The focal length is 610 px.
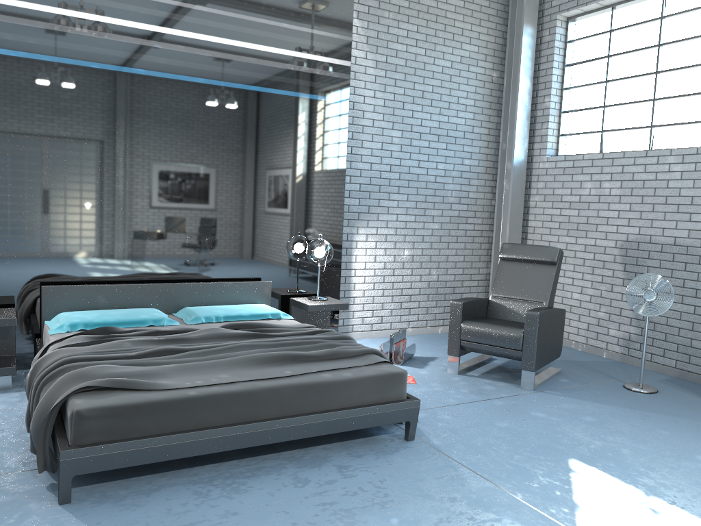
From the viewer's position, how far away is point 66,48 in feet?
14.9

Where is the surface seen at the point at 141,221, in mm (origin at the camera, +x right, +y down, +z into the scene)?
(-1703, -337, 4942)

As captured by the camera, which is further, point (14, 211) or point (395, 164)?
point (395, 164)

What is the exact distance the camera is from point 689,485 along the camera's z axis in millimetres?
3173

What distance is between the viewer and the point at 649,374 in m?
5.40

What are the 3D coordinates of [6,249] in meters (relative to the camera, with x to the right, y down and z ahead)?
(-2.55, -0.10, 4.49)

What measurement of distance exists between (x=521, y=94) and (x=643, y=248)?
2132 millimetres

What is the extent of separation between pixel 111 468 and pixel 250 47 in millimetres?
3753

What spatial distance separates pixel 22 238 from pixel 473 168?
14.9 feet

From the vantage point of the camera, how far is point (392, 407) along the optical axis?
3.45 meters

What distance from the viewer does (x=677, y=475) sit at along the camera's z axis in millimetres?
3287

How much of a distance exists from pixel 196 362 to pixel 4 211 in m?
2.23

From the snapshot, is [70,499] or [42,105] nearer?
[70,499]

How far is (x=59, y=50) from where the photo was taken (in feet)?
14.8

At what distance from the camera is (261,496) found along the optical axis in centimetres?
283

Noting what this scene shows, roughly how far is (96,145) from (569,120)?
15.7 ft

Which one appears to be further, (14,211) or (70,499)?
(14,211)

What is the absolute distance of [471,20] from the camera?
656cm

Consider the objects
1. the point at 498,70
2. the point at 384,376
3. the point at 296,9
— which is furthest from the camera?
the point at 498,70

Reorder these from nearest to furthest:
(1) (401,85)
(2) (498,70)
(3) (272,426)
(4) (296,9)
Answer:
(3) (272,426) → (4) (296,9) → (1) (401,85) → (2) (498,70)

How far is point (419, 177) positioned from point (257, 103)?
198cm

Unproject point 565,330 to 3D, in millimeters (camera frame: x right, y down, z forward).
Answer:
(2271, 714, 6425)

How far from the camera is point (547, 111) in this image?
6.61m
